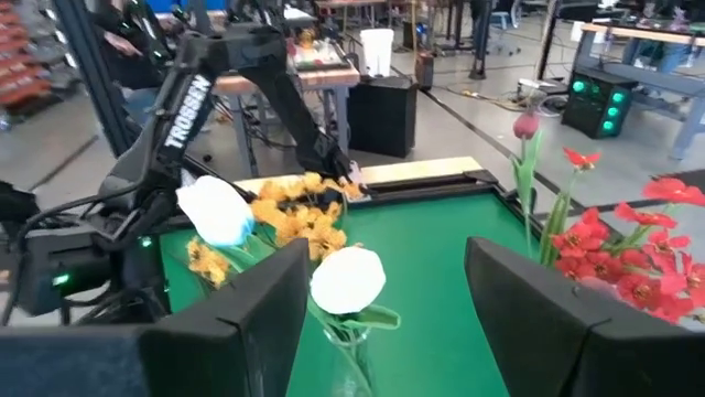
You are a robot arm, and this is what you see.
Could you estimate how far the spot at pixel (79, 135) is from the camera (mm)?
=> 3451
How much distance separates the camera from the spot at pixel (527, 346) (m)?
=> 0.075
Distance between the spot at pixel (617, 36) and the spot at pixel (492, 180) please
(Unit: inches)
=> 126.2
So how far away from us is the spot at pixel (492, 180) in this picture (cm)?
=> 80.4
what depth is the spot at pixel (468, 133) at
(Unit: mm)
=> 3158
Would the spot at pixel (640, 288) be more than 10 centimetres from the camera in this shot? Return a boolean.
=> True
